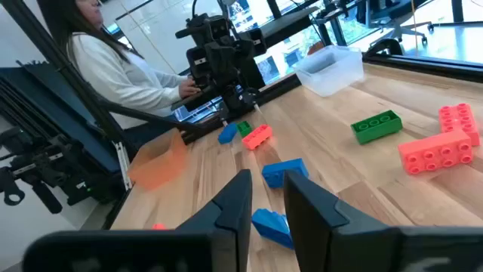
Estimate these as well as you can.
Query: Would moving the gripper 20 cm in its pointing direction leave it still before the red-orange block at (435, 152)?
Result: No
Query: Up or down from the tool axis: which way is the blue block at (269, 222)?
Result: Down
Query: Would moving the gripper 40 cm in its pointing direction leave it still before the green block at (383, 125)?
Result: No
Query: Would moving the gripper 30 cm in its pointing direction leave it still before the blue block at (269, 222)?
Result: No
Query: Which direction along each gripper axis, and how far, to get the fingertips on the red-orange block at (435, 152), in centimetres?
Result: Right by 19.8 cm, then down by 5.5 cm, then forward by 14.9 cm
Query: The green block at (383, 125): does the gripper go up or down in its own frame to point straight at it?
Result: Down
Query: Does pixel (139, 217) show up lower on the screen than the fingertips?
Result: Yes
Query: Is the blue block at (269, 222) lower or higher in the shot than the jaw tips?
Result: Lower
